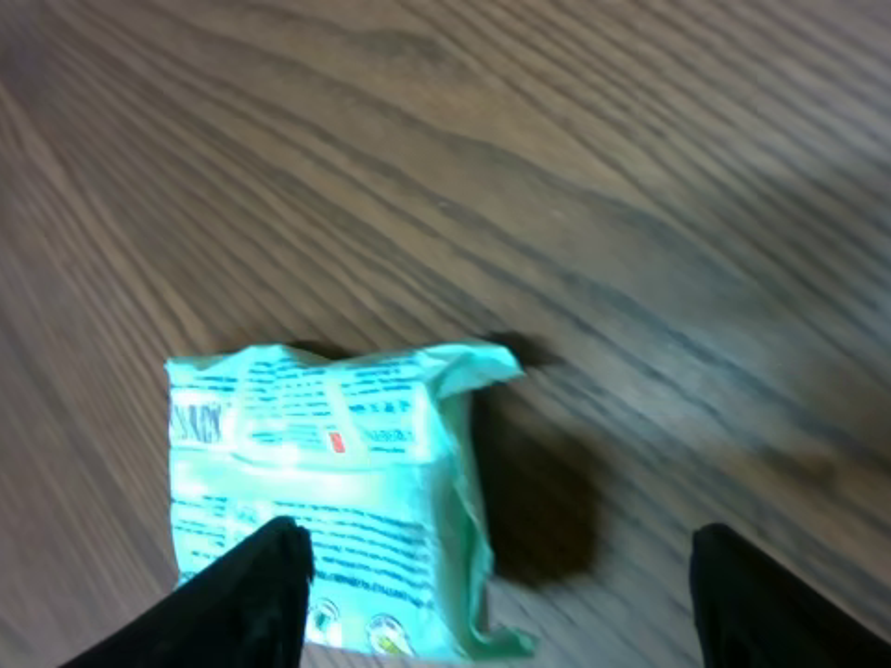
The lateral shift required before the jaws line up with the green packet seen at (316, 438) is 2.0in to the left.
